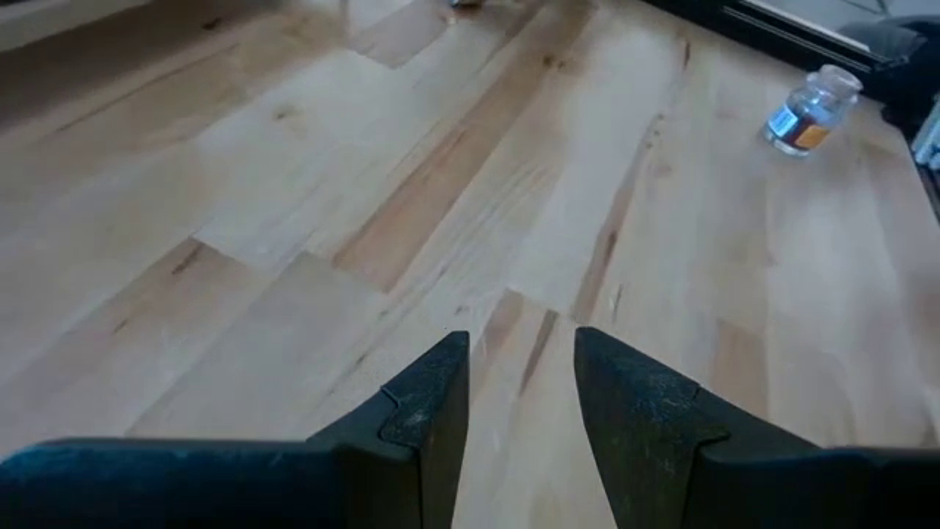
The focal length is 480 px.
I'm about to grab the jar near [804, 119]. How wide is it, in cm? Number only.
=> 4.1
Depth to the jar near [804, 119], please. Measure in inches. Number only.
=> 14.1
